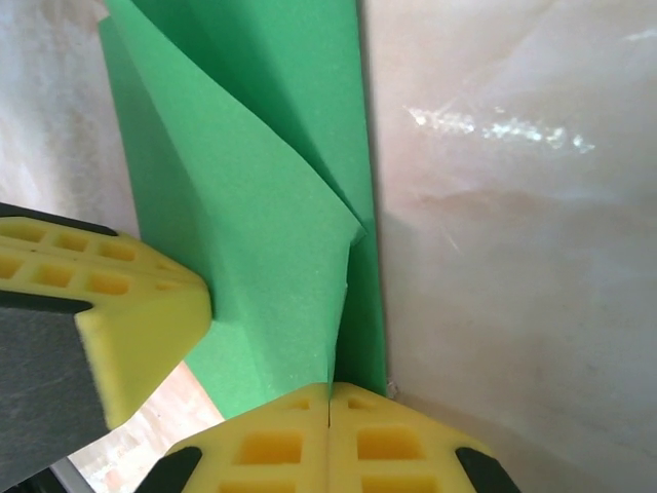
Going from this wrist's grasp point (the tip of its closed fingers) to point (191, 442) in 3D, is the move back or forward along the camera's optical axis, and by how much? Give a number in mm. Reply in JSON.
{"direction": "back", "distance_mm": 28}

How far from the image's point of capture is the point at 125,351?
9.2 centimetres

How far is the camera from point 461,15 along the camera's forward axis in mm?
61

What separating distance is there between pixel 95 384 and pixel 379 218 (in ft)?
0.236

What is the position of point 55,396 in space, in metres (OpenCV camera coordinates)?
(-0.058, 0.031, 0.085)

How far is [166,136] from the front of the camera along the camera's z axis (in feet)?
0.368

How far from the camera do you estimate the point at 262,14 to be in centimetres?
8.0

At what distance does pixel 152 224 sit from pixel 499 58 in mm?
110

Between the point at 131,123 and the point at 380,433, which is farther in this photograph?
the point at 131,123

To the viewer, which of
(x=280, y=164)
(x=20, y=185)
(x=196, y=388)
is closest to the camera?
(x=280, y=164)

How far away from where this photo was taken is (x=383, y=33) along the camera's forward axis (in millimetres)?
69

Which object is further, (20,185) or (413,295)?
(20,185)

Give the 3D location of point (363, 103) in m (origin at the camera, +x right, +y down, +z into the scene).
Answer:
(0.006, -0.027, 0.074)

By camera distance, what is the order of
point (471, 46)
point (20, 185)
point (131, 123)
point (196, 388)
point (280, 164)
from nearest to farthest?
point (471, 46) < point (280, 164) < point (131, 123) < point (196, 388) < point (20, 185)

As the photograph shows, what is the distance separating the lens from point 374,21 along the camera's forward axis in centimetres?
7.0

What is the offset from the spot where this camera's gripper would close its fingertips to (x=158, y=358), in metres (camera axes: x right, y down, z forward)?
(-0.044, -0.008, 0.009)

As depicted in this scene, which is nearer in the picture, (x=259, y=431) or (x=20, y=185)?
(x=259, y=431)

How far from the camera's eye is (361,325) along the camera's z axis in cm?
8.6

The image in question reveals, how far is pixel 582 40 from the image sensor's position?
0.175 feet

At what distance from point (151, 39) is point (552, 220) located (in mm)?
103

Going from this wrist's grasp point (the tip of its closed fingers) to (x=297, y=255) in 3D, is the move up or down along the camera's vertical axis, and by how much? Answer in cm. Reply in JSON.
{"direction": "up", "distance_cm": 3.4}

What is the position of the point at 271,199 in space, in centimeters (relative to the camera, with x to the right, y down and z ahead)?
(-1.3, -1.2, 9.1)

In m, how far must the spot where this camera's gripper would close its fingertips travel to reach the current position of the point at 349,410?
0.018

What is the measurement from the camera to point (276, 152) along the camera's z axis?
0.087 meters

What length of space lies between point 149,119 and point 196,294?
0.172 feet

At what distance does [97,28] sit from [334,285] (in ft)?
0.367

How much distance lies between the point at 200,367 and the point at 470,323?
0.316 ft
